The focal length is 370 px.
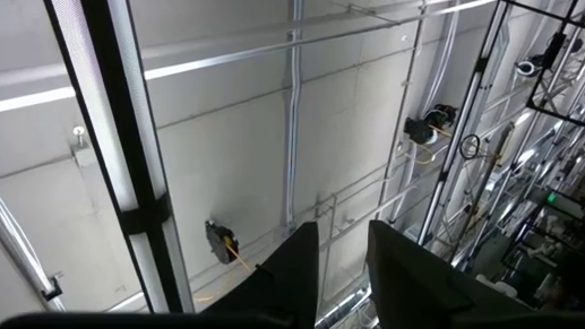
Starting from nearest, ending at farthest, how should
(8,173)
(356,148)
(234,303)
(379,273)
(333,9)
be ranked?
(234,303), (379,273), (8,173), (333,9), (356,148)

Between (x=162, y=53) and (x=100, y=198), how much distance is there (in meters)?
0.90

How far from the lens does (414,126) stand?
3872 millimetres

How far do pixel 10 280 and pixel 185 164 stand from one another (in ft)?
3.65

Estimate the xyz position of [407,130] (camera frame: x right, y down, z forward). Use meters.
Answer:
(1.246, -0.364, 3.903)

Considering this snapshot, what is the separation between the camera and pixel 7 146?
5.512 feet

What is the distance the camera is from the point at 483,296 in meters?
0.06

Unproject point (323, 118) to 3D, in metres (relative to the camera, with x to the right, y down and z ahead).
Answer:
(0.253, -0.377, 2.990)

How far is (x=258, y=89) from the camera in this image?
245.8cm

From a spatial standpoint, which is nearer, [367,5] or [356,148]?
[367,5]

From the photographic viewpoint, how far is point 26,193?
6.008 ft

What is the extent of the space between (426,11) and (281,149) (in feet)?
5.47

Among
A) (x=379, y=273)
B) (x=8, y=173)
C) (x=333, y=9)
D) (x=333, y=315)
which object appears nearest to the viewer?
(x=379, y=273)

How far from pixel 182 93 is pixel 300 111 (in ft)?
3.14

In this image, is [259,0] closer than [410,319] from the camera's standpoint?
No

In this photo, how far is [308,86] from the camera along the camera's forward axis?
272.2cm

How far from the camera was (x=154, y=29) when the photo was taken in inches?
72.18

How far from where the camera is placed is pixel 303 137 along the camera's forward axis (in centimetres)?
296.0

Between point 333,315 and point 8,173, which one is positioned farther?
point 333,315

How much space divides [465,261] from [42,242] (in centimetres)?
595.0

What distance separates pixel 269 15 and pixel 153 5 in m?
0.69

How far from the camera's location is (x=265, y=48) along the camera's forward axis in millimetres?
2158

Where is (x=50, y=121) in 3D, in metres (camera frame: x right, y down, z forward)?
(-1.127, -0.200, 1.737)
